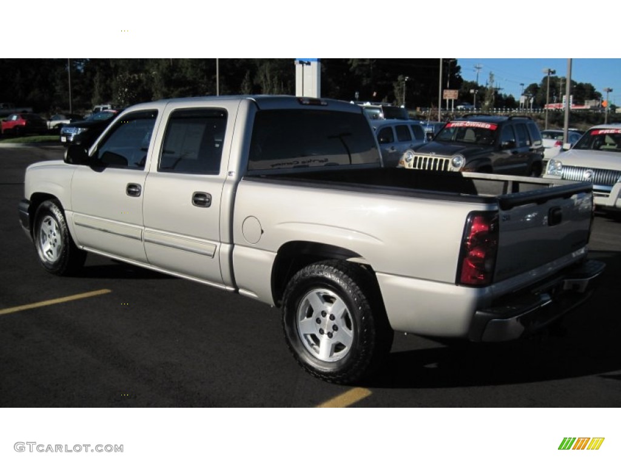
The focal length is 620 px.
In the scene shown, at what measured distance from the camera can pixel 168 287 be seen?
6387 millimetres

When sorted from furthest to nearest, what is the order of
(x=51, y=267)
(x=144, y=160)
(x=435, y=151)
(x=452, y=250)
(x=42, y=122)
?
(x=42, y=122) > (x=435, y=151) > (x=51, y=267) > (x=144, y=160) > (x=452, y=250)

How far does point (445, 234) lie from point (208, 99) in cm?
254

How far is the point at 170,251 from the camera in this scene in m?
5.16

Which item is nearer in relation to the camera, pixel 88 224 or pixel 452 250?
pixel 452 250

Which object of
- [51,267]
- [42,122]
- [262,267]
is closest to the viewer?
[262,267]

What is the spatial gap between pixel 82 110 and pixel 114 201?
58.5 m

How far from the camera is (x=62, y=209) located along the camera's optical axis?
251 inches

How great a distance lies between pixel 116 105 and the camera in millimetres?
42562

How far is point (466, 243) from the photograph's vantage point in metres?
3.51

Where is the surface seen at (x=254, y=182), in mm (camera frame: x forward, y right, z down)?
(4535, -412, -367)

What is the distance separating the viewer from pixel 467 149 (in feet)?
42.6

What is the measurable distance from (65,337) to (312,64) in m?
9.31

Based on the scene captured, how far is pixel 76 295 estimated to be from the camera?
6.05m

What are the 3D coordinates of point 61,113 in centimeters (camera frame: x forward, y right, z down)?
(5128, -2066, -994)

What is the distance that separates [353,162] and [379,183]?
0.31 meters

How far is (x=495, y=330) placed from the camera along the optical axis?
141 inches

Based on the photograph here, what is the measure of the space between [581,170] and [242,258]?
862 centimetres

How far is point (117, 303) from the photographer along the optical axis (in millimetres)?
5824

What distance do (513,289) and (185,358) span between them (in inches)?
93.7

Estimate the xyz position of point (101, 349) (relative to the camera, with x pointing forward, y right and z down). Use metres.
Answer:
(4.72, -1.60, 0.89)

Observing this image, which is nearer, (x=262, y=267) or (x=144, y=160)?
(x=262, y=267)

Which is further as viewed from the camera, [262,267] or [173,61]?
[173,61]
